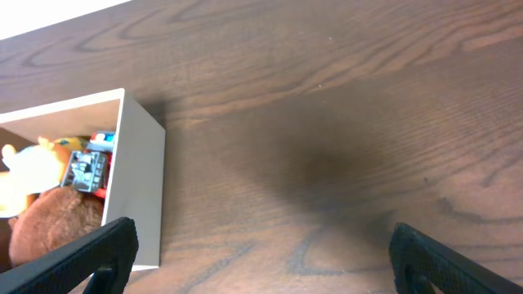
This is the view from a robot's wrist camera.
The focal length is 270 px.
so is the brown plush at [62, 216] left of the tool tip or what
Yes

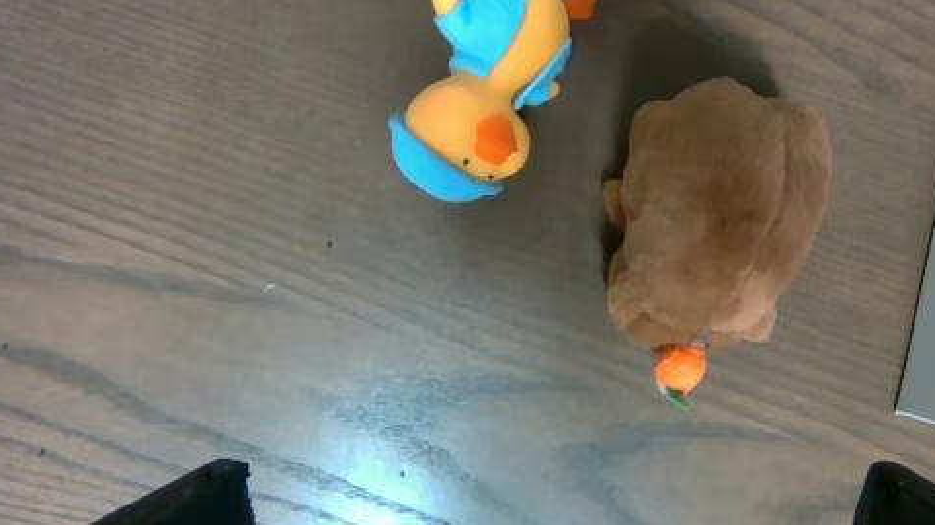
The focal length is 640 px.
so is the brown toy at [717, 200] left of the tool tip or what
No

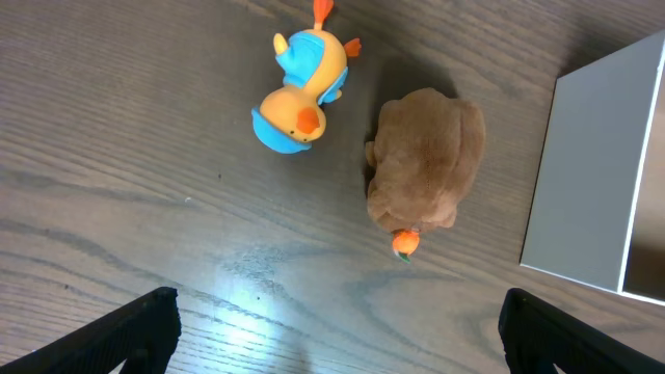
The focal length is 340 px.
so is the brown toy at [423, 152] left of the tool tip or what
No

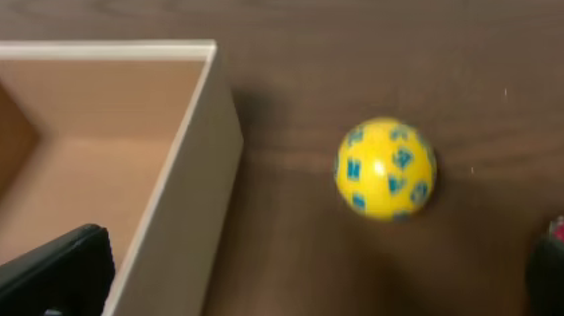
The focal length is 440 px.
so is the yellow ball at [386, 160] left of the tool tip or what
No

